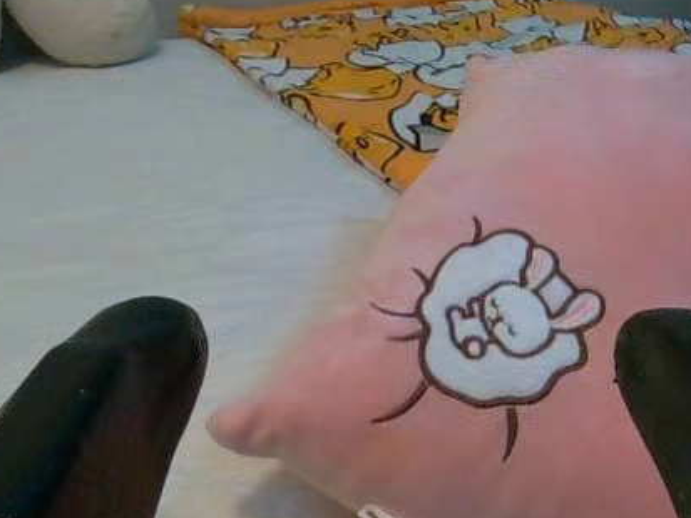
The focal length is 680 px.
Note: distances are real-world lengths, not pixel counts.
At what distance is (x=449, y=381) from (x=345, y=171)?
1.445 feet

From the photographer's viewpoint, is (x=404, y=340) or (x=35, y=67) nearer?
(x=404, y=340)

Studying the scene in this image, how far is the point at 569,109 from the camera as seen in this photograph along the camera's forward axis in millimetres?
371

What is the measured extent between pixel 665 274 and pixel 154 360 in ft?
0.818

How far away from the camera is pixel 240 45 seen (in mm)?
1032

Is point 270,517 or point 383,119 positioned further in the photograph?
point 383,119

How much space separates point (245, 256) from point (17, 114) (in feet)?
1.548

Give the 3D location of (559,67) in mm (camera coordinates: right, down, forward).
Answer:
(131, -117, 415)

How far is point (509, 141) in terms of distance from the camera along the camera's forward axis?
0.355m

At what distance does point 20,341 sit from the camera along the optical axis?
1.463 ft

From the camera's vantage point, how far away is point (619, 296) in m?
0.268

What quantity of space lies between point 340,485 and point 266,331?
7.70 inches

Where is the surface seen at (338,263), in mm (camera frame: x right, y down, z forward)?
(-5, 4, 521)

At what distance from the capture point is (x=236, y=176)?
2.199ft

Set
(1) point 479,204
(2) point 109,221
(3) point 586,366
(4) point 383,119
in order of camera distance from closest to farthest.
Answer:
(3) point 586,366 → (1) point 479,204 → (2) point 109,221 → (4) point 383,119

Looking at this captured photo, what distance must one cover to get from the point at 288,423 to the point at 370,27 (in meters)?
0.985

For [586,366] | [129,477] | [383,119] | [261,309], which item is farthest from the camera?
[383,119]

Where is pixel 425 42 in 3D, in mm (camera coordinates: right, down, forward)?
(124, -333, 1049)

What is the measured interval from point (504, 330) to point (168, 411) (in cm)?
19.2

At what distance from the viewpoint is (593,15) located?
118.9 cm

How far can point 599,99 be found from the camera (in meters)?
0.373

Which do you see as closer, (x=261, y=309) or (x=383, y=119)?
(x=261, y=309)

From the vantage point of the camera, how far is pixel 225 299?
18.96 inches
